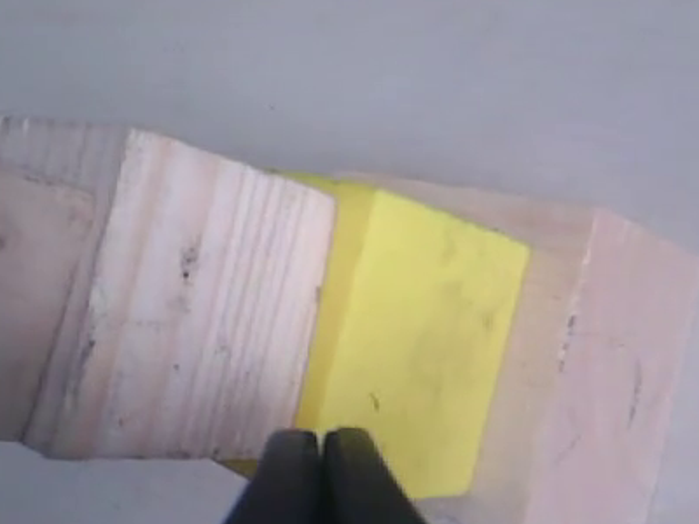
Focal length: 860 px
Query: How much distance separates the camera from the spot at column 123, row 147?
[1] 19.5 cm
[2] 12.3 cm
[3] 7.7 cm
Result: 2
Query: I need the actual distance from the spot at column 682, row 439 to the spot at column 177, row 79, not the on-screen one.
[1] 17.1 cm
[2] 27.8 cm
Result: 2
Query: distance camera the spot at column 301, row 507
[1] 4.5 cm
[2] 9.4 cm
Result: 2
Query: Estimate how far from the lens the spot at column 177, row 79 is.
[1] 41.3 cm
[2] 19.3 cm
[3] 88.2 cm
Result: 1
